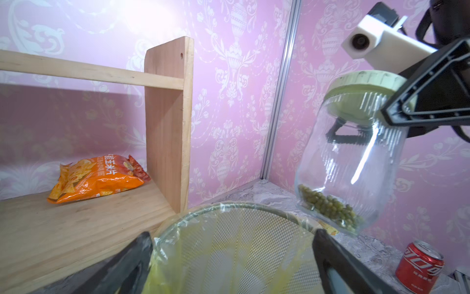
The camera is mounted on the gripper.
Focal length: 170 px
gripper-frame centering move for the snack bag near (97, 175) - 24.7 cm to the left; 9.5 cm down
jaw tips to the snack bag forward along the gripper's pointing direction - 18.1 cm
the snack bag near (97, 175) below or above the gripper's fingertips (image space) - above
